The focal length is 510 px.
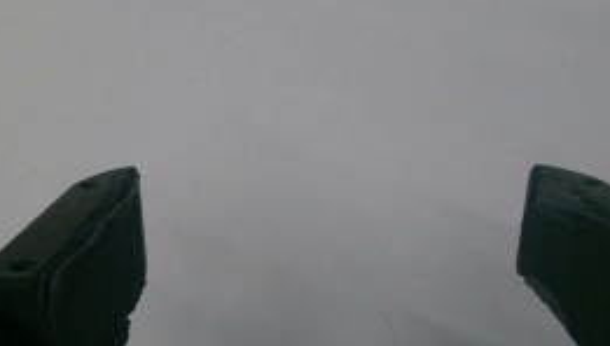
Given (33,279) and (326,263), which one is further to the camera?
(326,263)

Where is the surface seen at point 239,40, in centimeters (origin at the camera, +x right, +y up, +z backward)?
(-2.5, 5.1, -19.2)

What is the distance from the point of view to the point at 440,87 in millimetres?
170

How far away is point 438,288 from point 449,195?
2.9 cm

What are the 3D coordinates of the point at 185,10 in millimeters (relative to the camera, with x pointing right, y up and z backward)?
(-49, 67, -207)

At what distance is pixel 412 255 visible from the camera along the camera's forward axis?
133 mm

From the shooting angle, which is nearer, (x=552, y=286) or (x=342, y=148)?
(x=552, y=286)

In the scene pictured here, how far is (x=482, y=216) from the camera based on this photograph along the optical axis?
139mm

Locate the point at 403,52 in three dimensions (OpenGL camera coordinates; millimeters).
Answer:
(35, 43, -182)

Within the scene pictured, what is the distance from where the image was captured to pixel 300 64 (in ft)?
0.597

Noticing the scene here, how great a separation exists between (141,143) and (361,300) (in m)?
0.086

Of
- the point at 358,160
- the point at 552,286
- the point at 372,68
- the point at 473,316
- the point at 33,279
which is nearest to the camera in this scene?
the point at 33,279

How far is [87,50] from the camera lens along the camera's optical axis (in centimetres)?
19.5

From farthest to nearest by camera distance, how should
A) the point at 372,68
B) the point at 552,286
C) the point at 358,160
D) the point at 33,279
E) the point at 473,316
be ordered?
the point at 372,68, the point at 358,160, the point at 473,316, the point at 552,286, the point at 33,279

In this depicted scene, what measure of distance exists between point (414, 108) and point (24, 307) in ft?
0.427

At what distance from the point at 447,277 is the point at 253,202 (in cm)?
5.6

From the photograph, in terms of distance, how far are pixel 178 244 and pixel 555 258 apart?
0.305 feet

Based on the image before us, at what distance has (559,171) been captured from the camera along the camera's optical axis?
0.293 ft

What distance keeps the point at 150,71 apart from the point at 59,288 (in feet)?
0.439

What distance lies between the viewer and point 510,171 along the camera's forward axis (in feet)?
0.483

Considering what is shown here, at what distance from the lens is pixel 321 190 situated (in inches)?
5.80

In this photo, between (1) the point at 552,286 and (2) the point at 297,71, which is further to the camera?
(2) the point at 297,71

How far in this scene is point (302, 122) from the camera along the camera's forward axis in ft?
0.539
